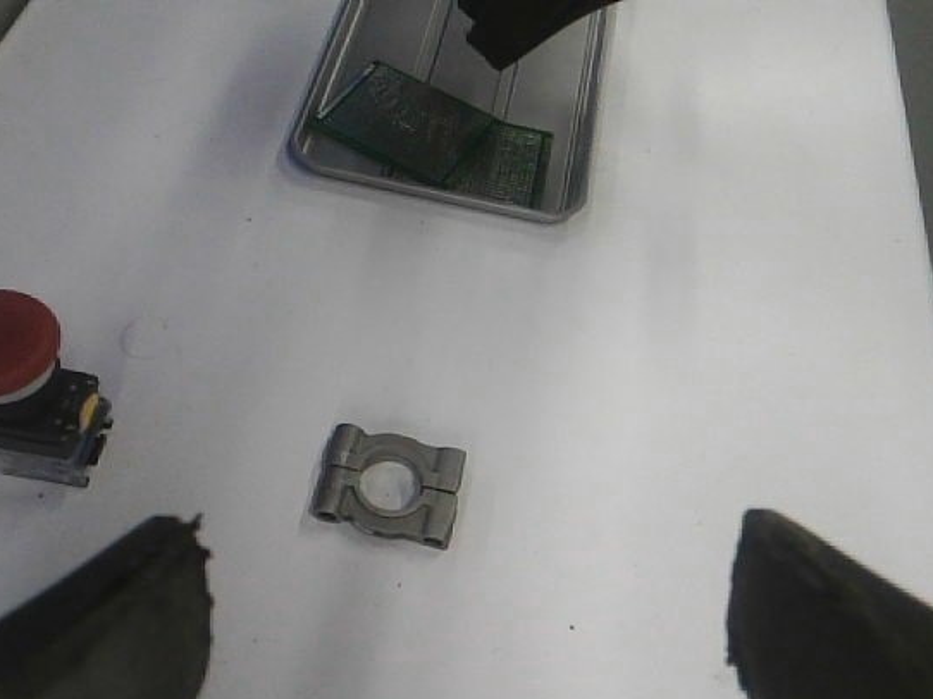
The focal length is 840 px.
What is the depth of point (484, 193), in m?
0.416
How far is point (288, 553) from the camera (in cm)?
31.5
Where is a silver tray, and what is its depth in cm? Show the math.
Pixel: (548, 93)
Opposite edges: (311, 81), (595, 118)
Apparent size = √((595 − 311)² + (118 − 81)²) = 286 px
Real size ≈ 15.0 cm
Distance from the camera = focal length × real size / apparent size = 840 × 15.0 / 286 = 44.1 cm
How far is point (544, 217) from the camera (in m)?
0.410
